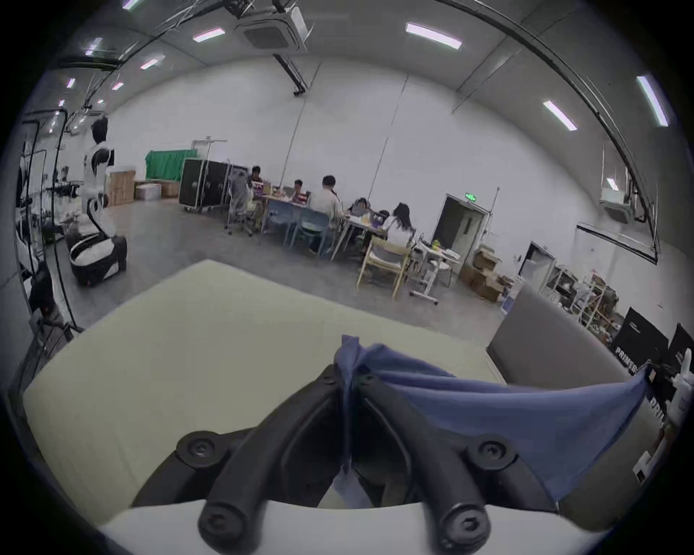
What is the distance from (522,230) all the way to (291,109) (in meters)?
8.079

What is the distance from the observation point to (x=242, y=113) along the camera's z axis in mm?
4512

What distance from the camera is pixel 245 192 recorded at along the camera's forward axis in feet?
9.940

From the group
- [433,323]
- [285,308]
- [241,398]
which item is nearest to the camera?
[241,398]

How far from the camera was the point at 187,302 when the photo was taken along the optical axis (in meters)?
0.766

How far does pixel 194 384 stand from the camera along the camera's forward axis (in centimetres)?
46.1

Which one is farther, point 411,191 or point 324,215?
point 411,191

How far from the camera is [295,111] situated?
4.485m

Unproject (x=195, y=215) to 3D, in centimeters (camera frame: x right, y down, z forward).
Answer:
(-354.5, -148.6, 381.7)

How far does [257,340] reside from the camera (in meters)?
0.743

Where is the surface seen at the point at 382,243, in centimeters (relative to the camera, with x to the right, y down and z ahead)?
(44.3, -44.2, 252.5)

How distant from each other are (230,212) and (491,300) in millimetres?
6178

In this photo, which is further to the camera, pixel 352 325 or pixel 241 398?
pixel 352 325

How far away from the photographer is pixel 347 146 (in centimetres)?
480.9

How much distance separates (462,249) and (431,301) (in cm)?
397.4

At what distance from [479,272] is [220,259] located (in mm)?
5684

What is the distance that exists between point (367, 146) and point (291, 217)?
3446 millimetres

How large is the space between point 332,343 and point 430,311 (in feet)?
7.541

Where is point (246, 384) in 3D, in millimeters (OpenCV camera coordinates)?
(-321, 338, 548)

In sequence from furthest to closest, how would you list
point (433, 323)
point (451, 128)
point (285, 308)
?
point (451, 128), point (433, 323), point (285, 308)

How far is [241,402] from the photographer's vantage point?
484 millimetres

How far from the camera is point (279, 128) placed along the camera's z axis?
4704mm

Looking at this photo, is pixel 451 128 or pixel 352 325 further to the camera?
pixel 451 128
